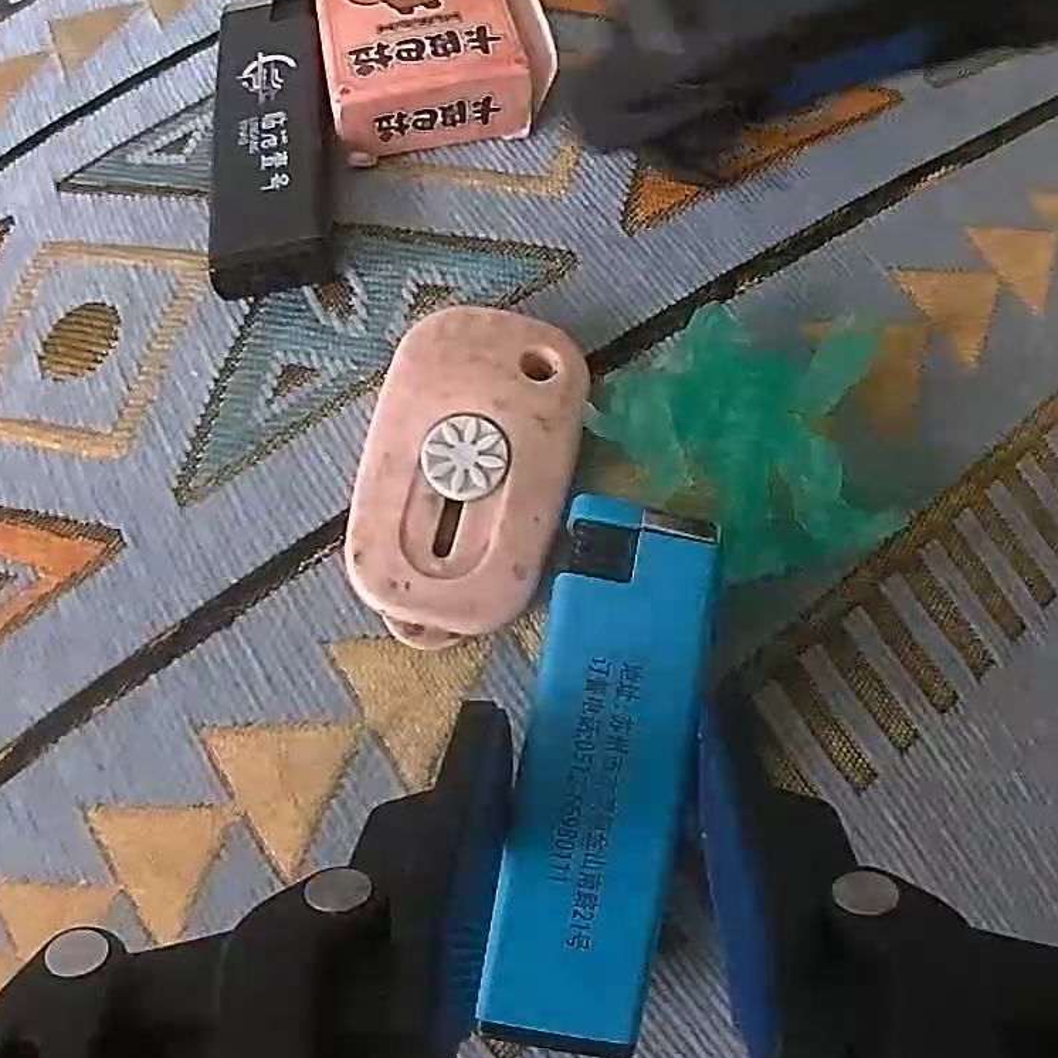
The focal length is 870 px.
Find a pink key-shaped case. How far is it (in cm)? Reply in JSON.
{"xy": [458, 480], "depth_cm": 13.4}
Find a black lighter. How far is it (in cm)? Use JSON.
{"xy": [274, 153], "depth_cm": 15.0}
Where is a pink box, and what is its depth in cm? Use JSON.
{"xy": [430, 47], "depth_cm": 15.4}
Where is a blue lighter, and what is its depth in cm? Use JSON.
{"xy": [607, 763], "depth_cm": 11.4}
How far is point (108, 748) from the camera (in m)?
0.124
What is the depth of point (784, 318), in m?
0.163
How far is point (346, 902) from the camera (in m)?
0.073
